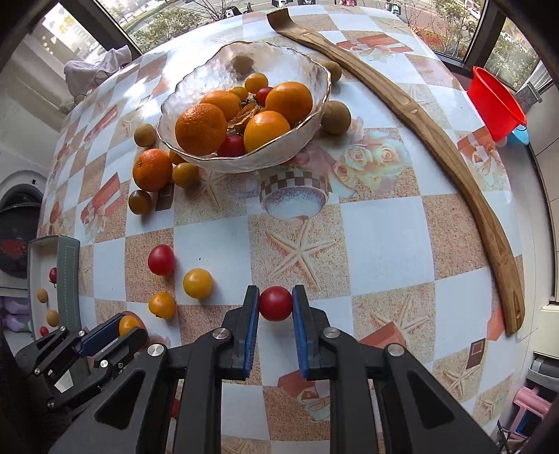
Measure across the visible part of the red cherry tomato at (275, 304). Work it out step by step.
True size ≈ 2.0 cm
Edges: (275, 286), (275, 321)
Size in pixels = 321 - 286 = 35 px
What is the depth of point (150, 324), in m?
0.157
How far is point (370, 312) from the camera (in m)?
0.128
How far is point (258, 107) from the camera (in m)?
0.139
